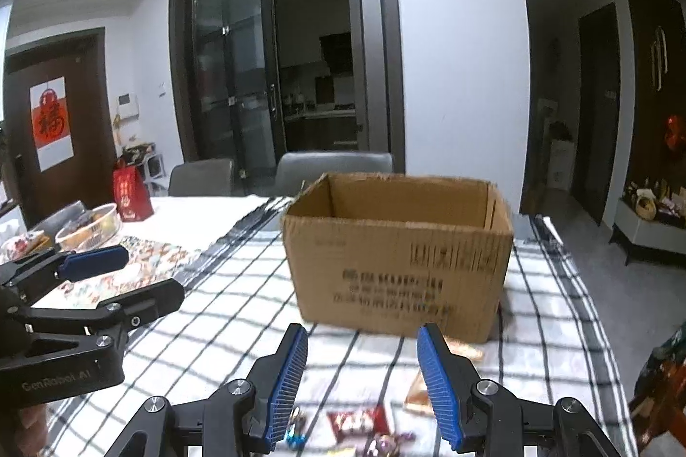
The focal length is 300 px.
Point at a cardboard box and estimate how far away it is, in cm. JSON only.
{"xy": [388, 254], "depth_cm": 27.8}
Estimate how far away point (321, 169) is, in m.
0.795
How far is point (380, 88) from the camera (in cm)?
135.3
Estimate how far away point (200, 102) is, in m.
1.649
